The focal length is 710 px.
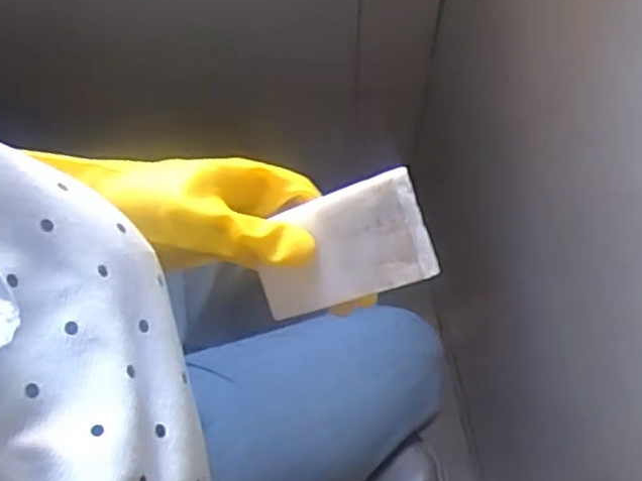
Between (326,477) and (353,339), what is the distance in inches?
5.11

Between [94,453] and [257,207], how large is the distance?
17.9cm

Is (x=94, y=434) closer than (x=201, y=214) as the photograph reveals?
Yes

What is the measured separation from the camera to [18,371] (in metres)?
0.27

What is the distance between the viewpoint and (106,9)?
2.590 ft

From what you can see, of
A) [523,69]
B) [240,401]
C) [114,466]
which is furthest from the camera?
[523,69]

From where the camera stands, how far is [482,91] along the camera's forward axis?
35.02 inches

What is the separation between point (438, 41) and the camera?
2.923 ft

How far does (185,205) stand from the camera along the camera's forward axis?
15.04 inches

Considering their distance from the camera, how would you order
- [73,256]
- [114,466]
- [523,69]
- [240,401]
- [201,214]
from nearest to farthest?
[114,466]
[73,256]
[201,214]
[240,401]
[523,69]

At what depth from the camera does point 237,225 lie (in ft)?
1.23

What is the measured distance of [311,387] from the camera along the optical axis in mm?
636

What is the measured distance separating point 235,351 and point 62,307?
0.39m

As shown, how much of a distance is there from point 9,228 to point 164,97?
0.66 metres

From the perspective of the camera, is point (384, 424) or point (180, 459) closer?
point (180, 459)

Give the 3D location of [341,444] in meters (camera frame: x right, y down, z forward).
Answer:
(0.018, 0.177, 0.617)

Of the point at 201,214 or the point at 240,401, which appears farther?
the point at 240,401

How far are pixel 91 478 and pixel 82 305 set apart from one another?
7.0cm

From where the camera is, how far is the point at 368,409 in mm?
634

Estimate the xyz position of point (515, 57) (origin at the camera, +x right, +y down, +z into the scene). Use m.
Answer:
(0.229, -0.215, 0.836)

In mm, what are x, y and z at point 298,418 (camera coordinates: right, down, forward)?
(-20, 156, 621)

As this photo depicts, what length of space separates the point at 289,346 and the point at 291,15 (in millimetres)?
417

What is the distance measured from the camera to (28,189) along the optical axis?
0.955 feet
